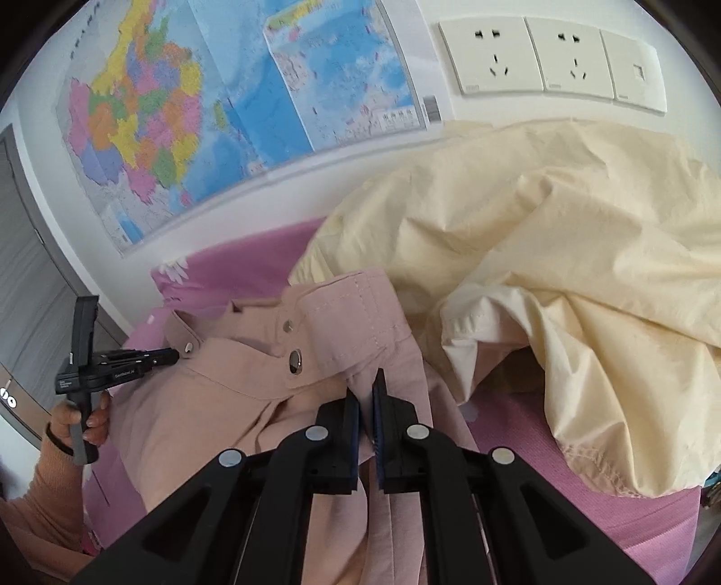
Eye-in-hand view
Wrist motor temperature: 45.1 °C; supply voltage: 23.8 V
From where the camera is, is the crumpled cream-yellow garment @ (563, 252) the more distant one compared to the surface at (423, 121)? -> No.
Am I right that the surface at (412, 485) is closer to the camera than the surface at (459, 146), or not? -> Yes.
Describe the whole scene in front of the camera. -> A pink garment with metal snap buttons and a crumpled cream-yellow cloth lie on a pinkish-purple surface that looks like a bed. A colorful map and a row of white socket plates are on the white wall behind. On the left, a hand holds a black gripper device against the pink garment, and the camera's own black jaws are in the foreground.
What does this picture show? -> It shows a wide-angle view of two black grippers at a pink garment, with a cream-yellow cloth beside it and a colorful map on the wall behind.
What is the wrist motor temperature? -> 45.1 °C
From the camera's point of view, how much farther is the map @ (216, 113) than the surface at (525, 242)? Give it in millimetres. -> 140 millimeters.
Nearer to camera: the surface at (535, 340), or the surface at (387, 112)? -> The surface at (535, 340).
